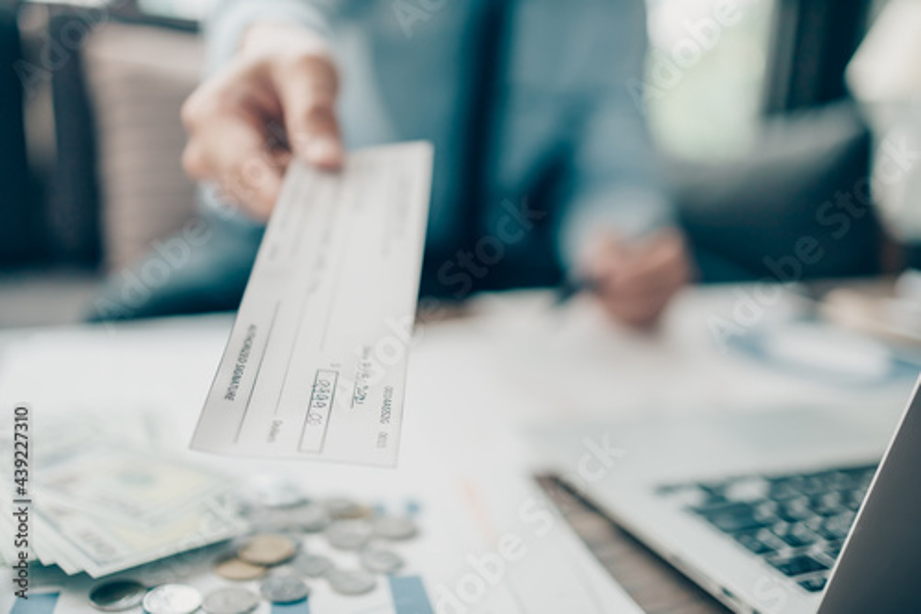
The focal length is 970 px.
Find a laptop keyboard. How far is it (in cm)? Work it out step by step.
Position in the image: (783, 517)
Edges: (660, 493), (851, 524)
Size in pixels = √((851 - 660)² + (524 - 493)²) = 193 px
Actual size ≈ 8.2 cm
Depth = focal length × actual size / size in pixels = 970 × 8.2 / 193 = 41.2 cm
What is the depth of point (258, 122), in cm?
39.6
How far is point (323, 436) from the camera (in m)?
0.308
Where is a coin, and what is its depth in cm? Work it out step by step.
Position in the image: (271, 491)
Edges: (242, 489), (306, 498)
Size in pixels = √((306 - 242)² + (498 - 489)²) = 65 px
Actual size ≈ 2.8 cm
Depth = focal length × actual size / size in pixels = 970 × 2.8 / 65 = 41.8 cm
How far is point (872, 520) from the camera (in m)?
0.321
